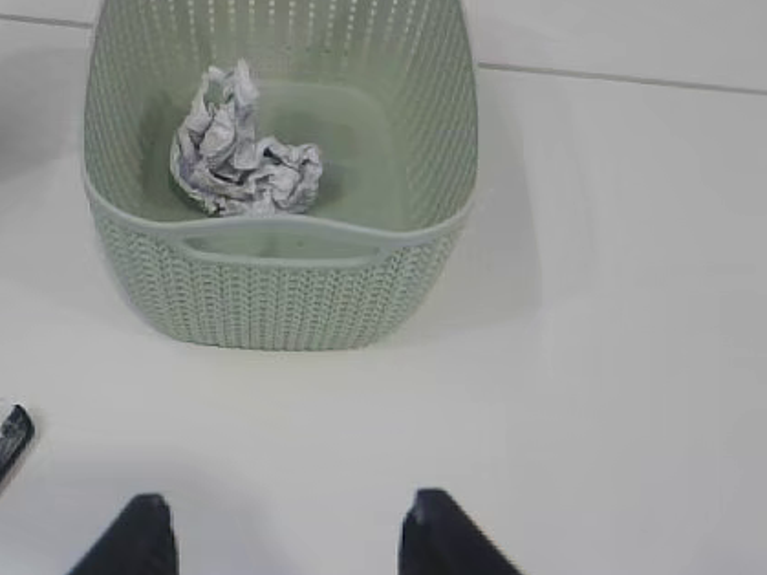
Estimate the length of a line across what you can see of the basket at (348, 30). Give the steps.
Physical span ≈ 15.3 cm
Opposite edges: (85, 137), (476, 137)
Span in the image = 476 - 85 = 391 px
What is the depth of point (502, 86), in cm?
50.2
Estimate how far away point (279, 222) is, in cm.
29.8
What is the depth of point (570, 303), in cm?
41.4
